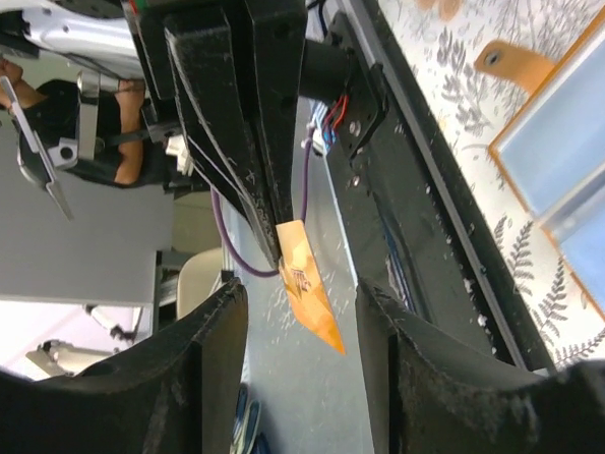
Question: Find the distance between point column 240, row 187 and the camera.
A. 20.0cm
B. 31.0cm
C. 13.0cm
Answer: A

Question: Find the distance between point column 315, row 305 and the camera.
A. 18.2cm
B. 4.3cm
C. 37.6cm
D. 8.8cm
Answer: A

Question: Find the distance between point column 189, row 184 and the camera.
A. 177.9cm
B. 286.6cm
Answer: A

